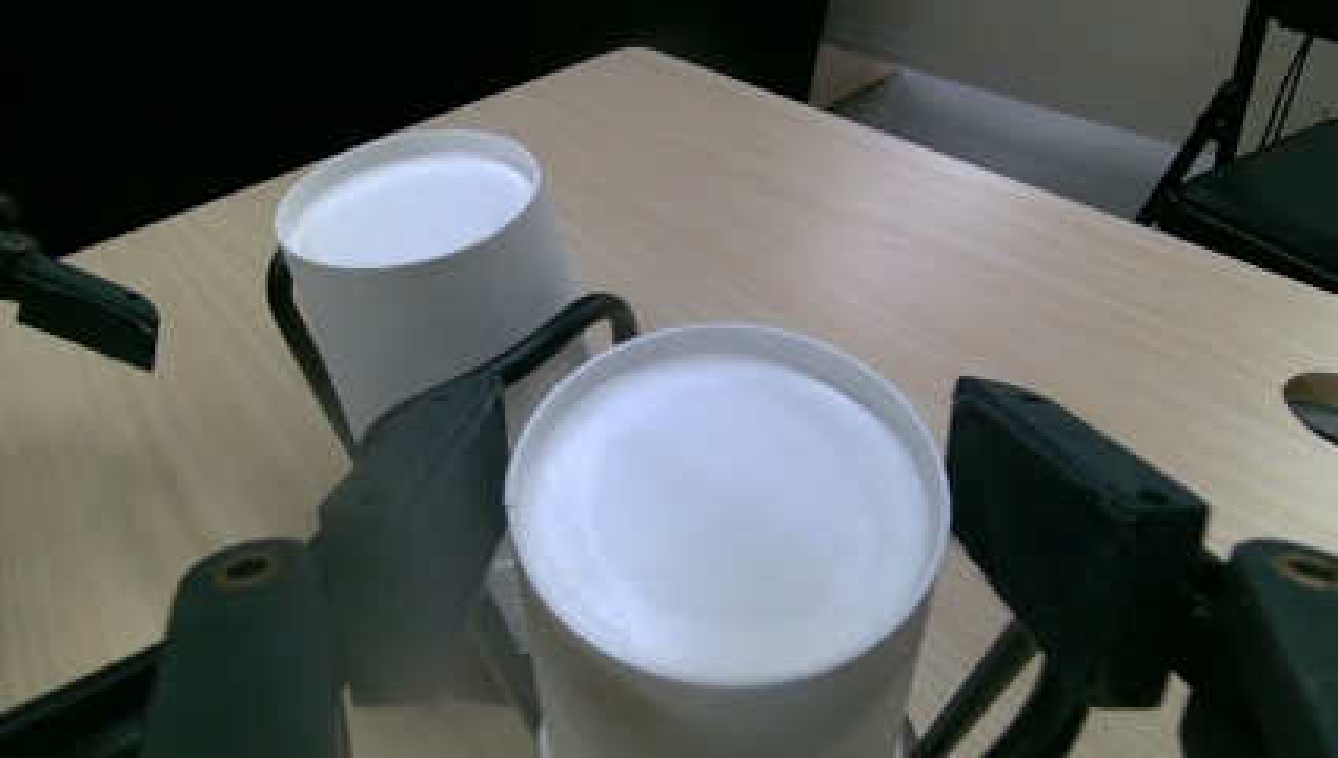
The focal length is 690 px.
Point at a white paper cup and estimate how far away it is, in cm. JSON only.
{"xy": [414, 225], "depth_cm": 13.3}
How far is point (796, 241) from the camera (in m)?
0.384
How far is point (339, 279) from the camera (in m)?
0.124
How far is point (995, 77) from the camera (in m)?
1.515
